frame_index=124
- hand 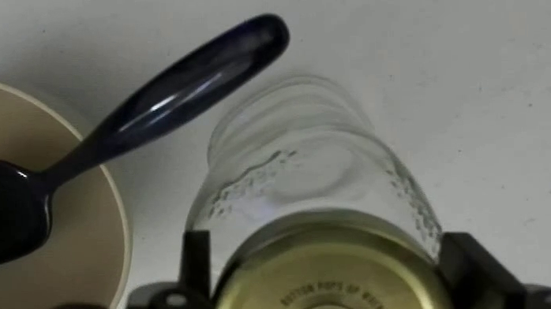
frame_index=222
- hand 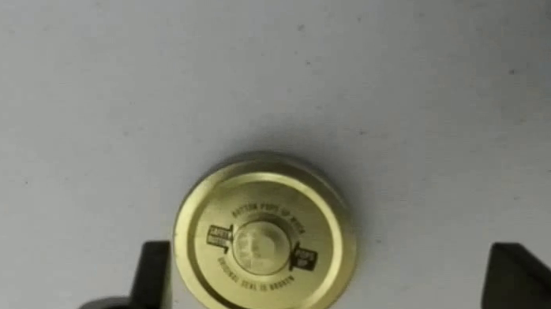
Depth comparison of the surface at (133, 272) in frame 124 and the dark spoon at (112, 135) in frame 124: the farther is the surface at (133, 272) in frame 124.
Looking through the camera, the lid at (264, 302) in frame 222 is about 0.205 meters away.
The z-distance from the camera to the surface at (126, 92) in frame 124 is 0.303 meters.
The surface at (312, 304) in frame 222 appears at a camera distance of 0.204 meters.
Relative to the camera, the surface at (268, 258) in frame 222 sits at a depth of 0.202 meters.
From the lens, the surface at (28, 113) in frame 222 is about 0.208 meters away.
